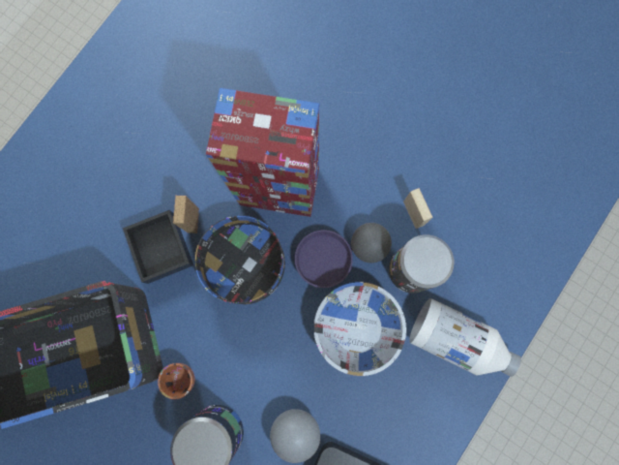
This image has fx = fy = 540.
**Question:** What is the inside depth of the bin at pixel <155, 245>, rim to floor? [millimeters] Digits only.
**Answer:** 26

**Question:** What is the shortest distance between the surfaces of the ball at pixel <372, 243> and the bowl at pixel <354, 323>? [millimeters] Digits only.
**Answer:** 36

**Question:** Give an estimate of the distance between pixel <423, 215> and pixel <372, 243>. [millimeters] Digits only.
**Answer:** 78

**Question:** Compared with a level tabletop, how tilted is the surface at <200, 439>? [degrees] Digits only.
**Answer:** 0

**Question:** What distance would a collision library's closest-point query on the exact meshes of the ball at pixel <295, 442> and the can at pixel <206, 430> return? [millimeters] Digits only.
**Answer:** 39

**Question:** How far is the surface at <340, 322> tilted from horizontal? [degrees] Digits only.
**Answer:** 1

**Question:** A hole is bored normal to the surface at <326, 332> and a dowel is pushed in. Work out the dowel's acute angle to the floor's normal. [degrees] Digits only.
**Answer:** 62

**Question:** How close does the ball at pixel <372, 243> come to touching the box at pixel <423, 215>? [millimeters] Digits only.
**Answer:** 44

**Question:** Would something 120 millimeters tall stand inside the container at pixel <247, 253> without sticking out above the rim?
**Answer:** nope

